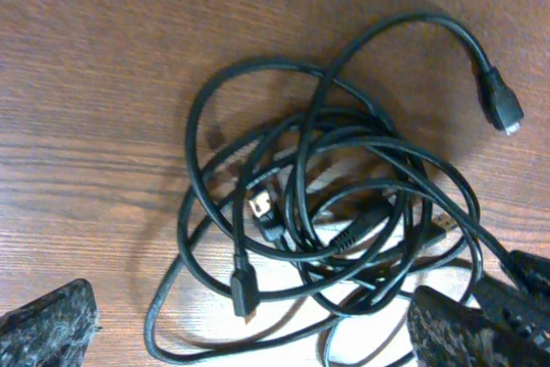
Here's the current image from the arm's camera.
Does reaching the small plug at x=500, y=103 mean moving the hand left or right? Right, no doubt.
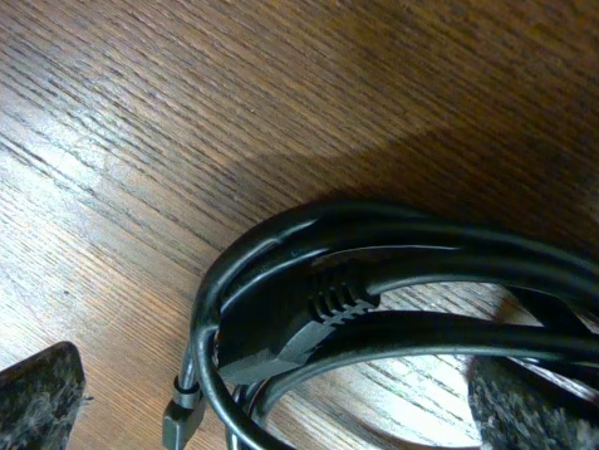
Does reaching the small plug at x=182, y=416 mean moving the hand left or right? Left, no doubt.
